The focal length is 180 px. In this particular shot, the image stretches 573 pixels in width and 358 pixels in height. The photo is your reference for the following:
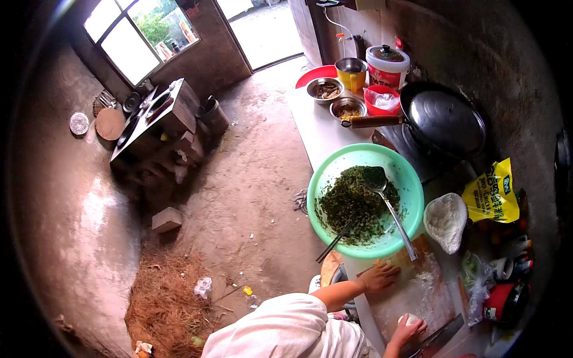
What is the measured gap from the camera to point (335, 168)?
637 millimetres

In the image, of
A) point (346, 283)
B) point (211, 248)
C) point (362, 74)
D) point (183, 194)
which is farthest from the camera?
point (183, 194)

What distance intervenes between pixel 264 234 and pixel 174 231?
1128 millimetres

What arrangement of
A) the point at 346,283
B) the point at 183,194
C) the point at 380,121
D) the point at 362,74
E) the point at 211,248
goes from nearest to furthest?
the point at 346,283
the point at 380,121
the point at 362,74
the point at 211,248
the point at 183,194

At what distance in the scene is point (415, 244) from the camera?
0.475m

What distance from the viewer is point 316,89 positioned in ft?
2.901

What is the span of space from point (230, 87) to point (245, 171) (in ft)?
4.863

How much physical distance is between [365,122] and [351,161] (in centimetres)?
20.6

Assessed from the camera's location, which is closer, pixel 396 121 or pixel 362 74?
pixel 396 121

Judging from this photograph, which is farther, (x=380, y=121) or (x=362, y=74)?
(x=362, y=74)

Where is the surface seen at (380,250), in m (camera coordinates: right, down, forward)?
(0.259, 0.217, 0.443)

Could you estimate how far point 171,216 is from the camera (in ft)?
5.267

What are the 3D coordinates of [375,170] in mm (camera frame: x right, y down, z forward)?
(308, -14, 607)

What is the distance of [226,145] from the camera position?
195.6 cm

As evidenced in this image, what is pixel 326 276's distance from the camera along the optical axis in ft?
2.378

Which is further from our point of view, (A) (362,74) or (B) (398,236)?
(A) (362,74)

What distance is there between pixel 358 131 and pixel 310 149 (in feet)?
0.780

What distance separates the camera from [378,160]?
23.69 inches

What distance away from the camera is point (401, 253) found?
481mm

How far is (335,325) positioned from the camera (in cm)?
22.8

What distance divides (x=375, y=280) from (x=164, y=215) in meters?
2.046

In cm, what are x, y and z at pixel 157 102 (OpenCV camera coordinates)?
(-157.7, -86.1, 163.4)

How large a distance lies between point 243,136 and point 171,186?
3.508 feet
